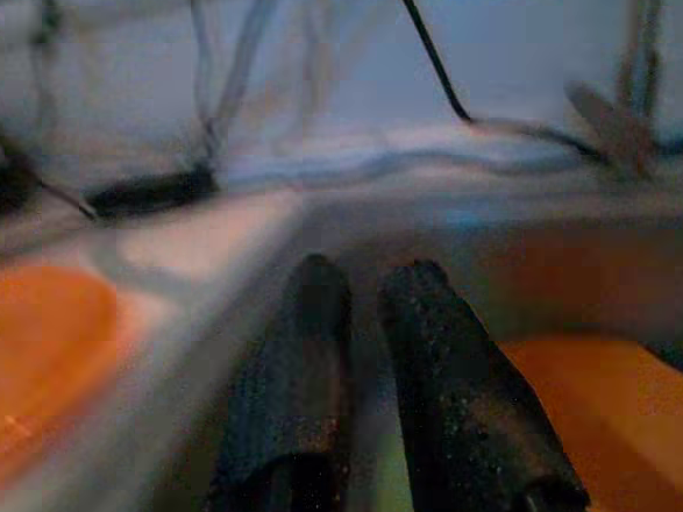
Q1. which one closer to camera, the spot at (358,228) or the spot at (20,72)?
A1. spot at (358,228)

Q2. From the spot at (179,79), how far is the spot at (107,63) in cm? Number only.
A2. 9.0

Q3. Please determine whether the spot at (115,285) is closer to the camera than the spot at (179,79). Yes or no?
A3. yes

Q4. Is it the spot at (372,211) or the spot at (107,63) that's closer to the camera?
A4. spot at (372,211)

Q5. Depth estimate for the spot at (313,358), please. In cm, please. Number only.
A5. 6.6

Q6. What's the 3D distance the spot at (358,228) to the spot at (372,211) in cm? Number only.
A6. 3.0

